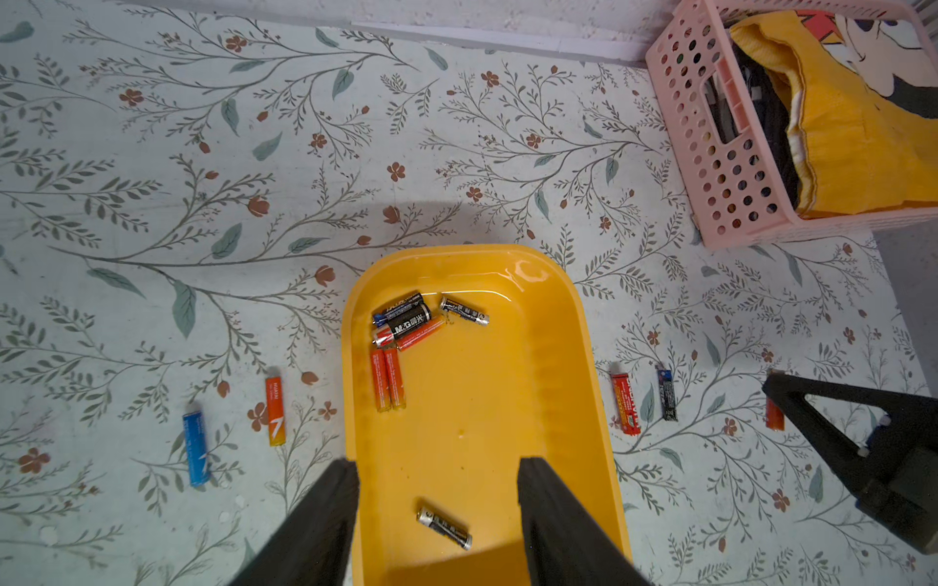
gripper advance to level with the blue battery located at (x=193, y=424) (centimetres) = 9.2
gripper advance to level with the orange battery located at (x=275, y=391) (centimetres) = 11.2
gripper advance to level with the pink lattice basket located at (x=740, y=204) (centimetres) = 25.3
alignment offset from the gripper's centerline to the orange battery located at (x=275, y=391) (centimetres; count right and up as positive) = [-12.0, -7.4]
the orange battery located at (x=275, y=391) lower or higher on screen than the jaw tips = higher
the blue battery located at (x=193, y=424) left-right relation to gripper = left
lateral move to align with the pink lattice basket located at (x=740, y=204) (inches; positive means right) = 11.1
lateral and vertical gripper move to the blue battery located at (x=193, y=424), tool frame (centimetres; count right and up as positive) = [-16.6, -8.2]
